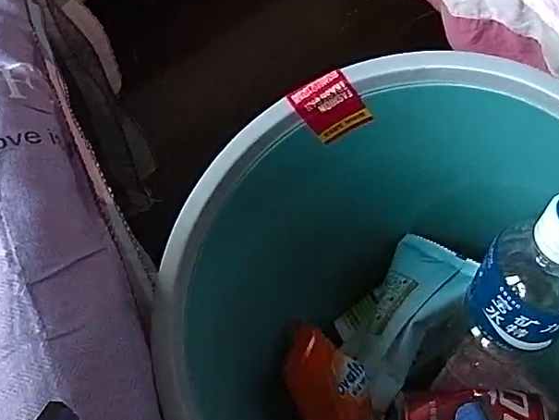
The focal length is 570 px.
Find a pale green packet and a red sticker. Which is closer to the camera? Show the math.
Pale green packet: pixel (394, 313), depth ≈ 34.8 cm
Red sticker: pixel (329, 105), depth ≈ 27.7 cm
Depths: 27.7 < 34.8
Closer to the camera: red sticker
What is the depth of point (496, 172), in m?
0.286
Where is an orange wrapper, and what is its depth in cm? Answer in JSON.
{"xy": [324, 396], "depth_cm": 32.1}
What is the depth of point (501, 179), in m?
0.288
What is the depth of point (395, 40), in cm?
84.8
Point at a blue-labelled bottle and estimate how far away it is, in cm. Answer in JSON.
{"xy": [532, 294], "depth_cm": 26.7}
